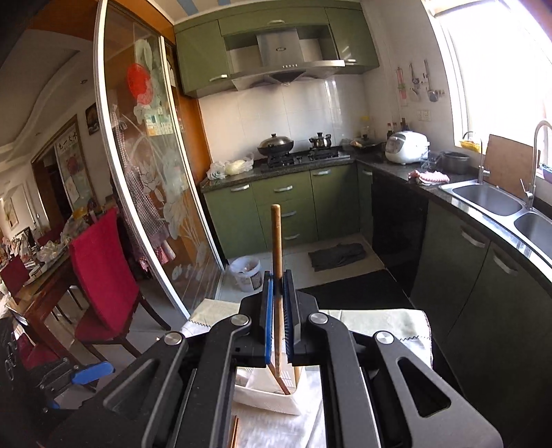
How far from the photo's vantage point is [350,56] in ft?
4.293

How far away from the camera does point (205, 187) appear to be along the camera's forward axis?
1.628 m

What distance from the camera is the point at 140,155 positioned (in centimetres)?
86.8

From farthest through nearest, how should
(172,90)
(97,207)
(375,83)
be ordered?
(97,207) > (375,83) > (172,90)

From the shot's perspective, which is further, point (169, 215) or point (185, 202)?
point (185, 202)

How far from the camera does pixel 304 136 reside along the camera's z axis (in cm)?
199.3

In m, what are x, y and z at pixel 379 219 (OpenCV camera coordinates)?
(0.756, -0.056, 1.394)

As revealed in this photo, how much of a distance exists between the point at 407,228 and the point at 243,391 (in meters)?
1.160

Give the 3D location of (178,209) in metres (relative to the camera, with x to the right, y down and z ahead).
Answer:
(-0.604, -0.113, 1.249)

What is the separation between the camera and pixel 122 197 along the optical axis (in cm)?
70.9

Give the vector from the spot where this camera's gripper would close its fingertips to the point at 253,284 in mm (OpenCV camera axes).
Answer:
(-161, 399, 1466)

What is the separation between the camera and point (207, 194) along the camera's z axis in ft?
5.426

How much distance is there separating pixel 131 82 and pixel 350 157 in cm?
164.3

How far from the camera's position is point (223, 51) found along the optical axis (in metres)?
1.267

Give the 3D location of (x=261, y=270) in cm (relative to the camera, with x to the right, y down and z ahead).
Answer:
(-10.7, 36.9, 181.3)

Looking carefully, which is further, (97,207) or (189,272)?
(97,207)

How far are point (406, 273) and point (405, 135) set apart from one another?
90.5cm

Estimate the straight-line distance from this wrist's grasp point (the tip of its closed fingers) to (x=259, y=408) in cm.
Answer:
33.8

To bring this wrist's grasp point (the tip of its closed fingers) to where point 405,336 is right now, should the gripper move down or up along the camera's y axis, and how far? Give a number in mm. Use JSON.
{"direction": "down", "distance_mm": 196}

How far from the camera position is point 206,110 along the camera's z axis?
6.012 feet

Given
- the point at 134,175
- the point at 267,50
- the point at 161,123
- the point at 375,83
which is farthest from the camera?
the point at 375,83

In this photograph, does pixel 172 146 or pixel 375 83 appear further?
pixel 375 83

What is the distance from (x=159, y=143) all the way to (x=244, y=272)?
3.542ft

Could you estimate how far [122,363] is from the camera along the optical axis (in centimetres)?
104.0

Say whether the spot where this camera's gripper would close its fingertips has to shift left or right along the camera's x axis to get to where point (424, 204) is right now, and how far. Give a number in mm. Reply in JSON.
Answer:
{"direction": "right", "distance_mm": 716}

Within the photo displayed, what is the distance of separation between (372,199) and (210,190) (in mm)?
1246

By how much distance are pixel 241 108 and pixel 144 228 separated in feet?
5.167
